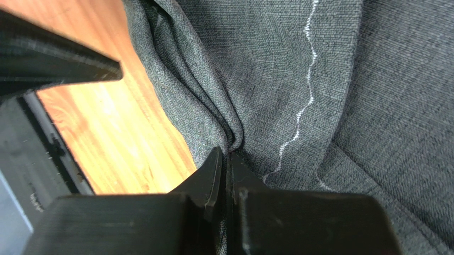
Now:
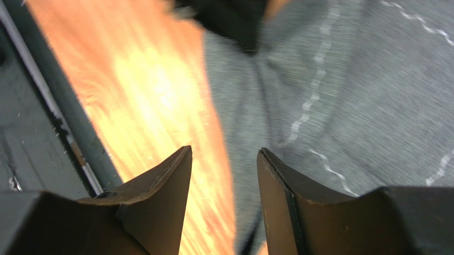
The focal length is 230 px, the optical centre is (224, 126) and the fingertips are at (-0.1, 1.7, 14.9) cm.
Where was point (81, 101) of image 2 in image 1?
[57, 127]
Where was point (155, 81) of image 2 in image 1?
[102, 102]
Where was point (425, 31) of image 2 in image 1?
out of view
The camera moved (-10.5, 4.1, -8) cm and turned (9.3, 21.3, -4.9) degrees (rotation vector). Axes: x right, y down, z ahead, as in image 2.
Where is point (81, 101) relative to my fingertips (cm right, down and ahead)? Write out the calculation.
Match in image 1: (57, 127)
Lens distortion: small
Corrected for the turn = (57, 127) rotated by (-9.3, -21.3, 4.9) degrees = (-139, 148)
Disparity in x = -139 - 81 = -220 px
Pixels from centre = -139 - 224 = -363 px
Depth = (focal length * move right - pixels from centre * move ahead) / disparity = (230 * (-10.5) - (-363) * (-8)) / (-220) = (-2415 - 2904) / (-220) = -5319 / (-220) = 24.2 cm
Right of the camera ≈ -15.2 cm
Down from the camera ≈ -2.7 cm
From the fingertips = (right, down, depth) - fingertips = (-15.2, -2.7, 24.2) - (-0.1, 1.7, 14.9) = (-15.1, -4.4, 9.3) cm
Would closing now pinch that exact spot? no
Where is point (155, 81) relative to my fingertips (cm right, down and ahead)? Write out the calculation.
Match in image 1: (102, 102)
Lens distortion: small
Corrected for the turn = (102, 102) rotated by (-9.3, -21.3, 4.9) degrees = (-38, 120)
Disparity in x = -38 - 155 = -193 px
Pixels from centre = -38 - 224 = -262 px
Depth = (focal length * move right - pixels from centre * move ahead) / disparity = (230 * (-10.5) - (-262) * (-8)) / (-193) = (-2415 - 2096) / (-193) = -4511 / (-193) = 23.4 cm
Right of the camera = (x - centre x) * depth / focal length = (155 - 224) * 23.4 / 230 = -7.0 cm
Down from the camera = (y - centre y) * depth / focal length = (81 - 126) * 23.4 / 230 = -4.6 cm
From the fingertips = (right, down, depth) - fingertips = (-7.0, -4.6, 23.4) - (-0.1, 1.7, 14.9) = (-6.9, -6.3, 8.5) cm
Would closing now pinch that exact spot? no
